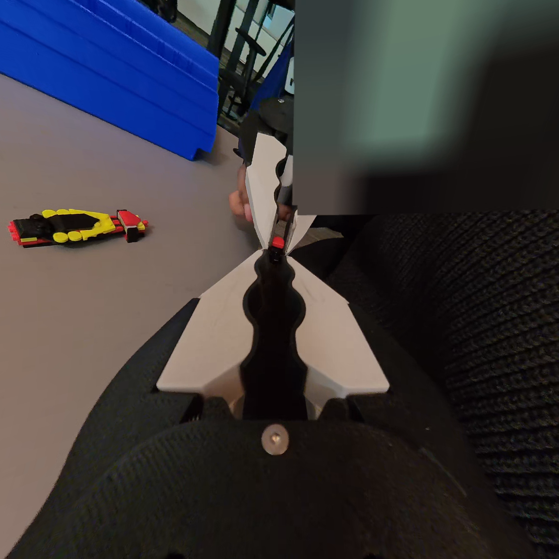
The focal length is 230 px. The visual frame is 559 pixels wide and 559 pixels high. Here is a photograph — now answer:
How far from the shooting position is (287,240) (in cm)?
15.3

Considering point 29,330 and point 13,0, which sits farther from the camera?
point 13,0

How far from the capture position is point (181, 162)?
13.43 inches

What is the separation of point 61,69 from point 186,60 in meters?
0.218

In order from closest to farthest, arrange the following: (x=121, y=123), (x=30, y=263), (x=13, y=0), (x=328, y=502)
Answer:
1. (x=328, y=502)
2. (x=30, y=263)
3. (x=13, y=0)
4. (x=121, y=123)

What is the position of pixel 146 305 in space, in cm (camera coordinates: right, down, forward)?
(-10.7, 2.1, 18.9)

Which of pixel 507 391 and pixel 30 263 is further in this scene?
pixel 30 263

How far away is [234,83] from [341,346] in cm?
212.4

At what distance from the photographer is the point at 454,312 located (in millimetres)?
132

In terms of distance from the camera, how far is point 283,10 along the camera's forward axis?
4.122 m

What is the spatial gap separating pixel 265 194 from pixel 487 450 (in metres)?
0.173

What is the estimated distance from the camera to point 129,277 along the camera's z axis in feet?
0.641

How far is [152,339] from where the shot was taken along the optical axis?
0.079 m

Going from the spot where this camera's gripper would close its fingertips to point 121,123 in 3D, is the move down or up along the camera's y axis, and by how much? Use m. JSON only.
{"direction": "up", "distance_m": 0.189}

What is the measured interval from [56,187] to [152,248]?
9.5 cm

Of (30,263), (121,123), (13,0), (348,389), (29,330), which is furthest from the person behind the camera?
(121,123)

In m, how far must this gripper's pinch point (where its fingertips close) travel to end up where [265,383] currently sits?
0.099

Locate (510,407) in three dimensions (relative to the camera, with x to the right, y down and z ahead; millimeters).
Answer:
(96, 53, 97)

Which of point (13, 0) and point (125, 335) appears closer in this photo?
point (125, 335)

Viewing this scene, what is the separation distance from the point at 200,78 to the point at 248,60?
1520 millimetres

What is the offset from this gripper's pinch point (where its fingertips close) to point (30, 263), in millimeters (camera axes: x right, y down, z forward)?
(-173, 4, 11)

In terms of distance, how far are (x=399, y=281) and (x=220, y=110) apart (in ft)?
8.768

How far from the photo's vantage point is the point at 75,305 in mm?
162

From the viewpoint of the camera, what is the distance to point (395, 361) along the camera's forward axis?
71 mm

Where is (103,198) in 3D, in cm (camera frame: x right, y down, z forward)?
(-17.2, -8.0, 23.0)

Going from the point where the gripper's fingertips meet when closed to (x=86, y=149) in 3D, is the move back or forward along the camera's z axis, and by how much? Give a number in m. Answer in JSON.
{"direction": "forward", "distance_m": 0.104}

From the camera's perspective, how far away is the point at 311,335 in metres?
0.080
